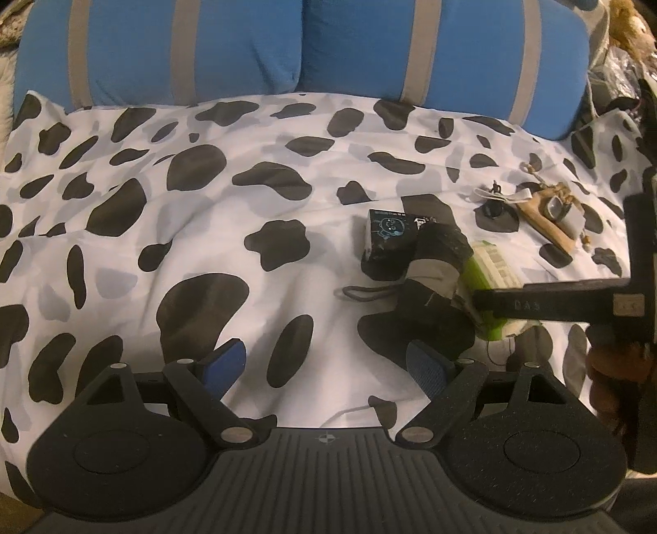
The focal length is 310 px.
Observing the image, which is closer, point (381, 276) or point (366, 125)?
point (381, 276)

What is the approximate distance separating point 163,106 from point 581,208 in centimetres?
71.0

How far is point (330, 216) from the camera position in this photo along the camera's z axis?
305 millimetres

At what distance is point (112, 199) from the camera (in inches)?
11.06

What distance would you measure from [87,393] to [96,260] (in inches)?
9.74

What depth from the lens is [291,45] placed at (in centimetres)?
40.4

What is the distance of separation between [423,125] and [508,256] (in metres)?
0.261

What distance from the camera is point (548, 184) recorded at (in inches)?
14.47

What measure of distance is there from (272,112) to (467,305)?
0.380 meters

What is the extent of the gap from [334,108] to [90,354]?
0.448 m

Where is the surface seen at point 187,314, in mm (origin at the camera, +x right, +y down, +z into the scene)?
(-111, 37, 220)

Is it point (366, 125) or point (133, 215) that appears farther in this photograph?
point (366, 125)

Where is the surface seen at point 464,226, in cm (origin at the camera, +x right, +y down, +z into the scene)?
(15.5, -4.7, 32.1)

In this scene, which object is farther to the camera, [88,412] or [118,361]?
[118,361]

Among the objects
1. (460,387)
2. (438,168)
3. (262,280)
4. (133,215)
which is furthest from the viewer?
(438,168)

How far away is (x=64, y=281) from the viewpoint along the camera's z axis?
228mm

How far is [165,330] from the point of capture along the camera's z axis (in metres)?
0.207

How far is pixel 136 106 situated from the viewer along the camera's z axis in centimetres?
41.4

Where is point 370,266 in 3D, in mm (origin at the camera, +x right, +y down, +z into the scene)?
(39, -1, 277)

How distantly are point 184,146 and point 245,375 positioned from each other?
0.342 m

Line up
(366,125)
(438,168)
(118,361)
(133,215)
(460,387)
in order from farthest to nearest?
(366,125), (438,168), (133,215), (118,361), (460,387)

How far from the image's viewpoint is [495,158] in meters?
0.406

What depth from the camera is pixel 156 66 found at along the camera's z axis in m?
0.364
